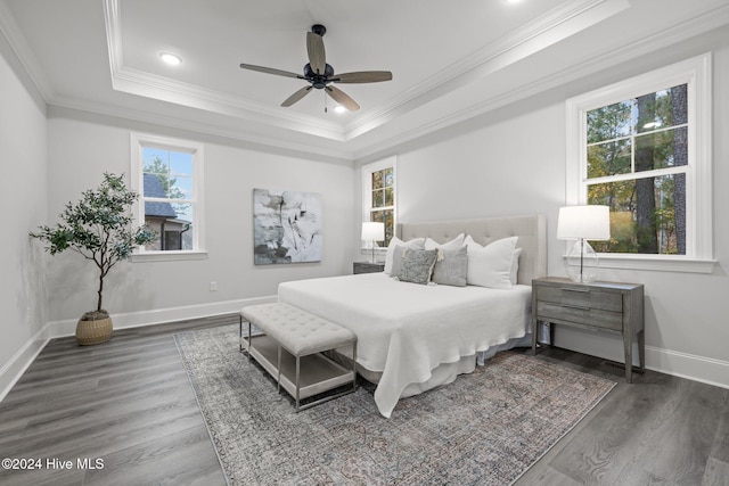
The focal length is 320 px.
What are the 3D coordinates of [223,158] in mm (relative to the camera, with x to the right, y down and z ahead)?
(-2021, -1211, 4641)

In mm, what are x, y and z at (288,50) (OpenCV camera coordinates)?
(-725, -1844, 3094)

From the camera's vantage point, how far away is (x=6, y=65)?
2428 mm

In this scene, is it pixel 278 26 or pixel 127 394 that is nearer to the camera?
pixel 127 394

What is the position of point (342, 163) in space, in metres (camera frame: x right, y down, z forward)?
(-0.41, -1.45, 5.89)

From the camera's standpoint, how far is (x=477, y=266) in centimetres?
322

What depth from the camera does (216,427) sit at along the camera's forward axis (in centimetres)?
186

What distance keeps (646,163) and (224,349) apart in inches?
162

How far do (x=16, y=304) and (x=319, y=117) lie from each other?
383 cm

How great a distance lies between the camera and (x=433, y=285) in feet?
10.8

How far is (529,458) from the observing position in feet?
5.23

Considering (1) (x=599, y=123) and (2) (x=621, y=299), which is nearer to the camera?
(2) (x=621, y=299)

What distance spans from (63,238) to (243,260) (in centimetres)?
206

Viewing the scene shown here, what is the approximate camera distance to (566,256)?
123 inches

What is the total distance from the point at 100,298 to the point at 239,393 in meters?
2.29

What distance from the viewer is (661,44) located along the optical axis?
2553 millimetres

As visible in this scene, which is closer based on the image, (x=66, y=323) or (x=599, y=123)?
(x=599, y=123)

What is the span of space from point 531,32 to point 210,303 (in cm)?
478

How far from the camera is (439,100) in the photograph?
371 cm

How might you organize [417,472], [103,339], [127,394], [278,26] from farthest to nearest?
[103,339] > [278,26] > [127,394] > [417,472]

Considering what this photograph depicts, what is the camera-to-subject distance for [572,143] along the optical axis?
3.09 m

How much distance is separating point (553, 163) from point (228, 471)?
3.59 metres

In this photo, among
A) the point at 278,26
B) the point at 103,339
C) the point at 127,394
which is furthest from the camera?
the point at 103,339
